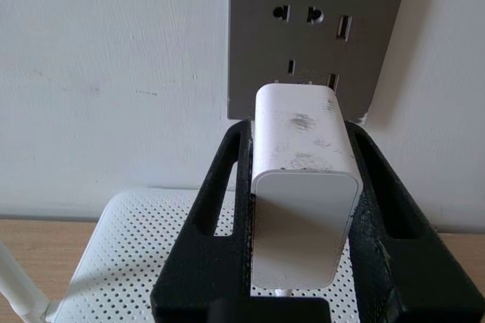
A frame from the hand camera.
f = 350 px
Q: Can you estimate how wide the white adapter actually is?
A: 2.8 centimeters.
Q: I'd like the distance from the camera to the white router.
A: 22.0 centimeters.
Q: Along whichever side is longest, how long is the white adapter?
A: 6.7 centimeters.
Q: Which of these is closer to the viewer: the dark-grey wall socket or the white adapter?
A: The white adapter.
